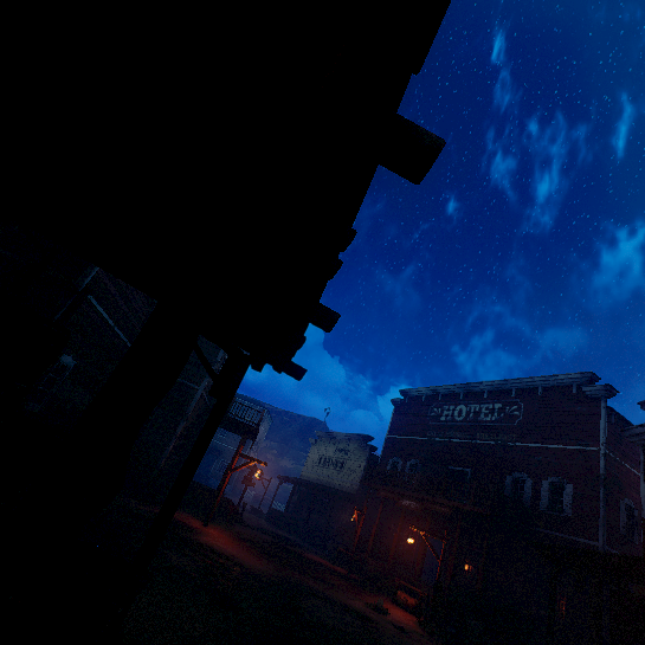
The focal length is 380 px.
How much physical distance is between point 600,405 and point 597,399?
0.37 metres

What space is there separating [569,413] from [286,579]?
16045 mm

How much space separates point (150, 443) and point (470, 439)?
18.3 meters

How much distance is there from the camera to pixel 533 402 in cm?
2166

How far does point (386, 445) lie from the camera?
100.0 feet

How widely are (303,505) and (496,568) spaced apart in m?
20.0

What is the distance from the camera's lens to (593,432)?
59.9ft

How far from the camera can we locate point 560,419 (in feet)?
65.3

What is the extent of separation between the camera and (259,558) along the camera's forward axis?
1436 cm

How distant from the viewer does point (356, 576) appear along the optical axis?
2085 cm

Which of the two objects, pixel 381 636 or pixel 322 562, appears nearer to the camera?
pixel 381 636

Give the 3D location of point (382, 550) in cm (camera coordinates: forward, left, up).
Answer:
(2377, -370, -1390)

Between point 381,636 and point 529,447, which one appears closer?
point 381,636

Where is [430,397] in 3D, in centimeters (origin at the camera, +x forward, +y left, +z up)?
(2909, -825, -570)

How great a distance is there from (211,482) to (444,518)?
4382 cm

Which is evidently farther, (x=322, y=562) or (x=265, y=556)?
(x=322, y=562)

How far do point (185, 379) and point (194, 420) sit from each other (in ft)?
9.40

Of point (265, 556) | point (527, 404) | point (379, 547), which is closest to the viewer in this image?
point (265, 556)

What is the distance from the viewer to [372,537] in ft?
75.3

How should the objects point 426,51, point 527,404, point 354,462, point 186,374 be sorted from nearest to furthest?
1. point 426,51
2. point 186,374
3. point 527,404
4. point 354,462

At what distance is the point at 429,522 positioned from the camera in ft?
66.6

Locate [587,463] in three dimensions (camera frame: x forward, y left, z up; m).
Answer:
(17.82, -12.47, -6.62)

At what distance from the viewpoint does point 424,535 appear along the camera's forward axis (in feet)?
54.8
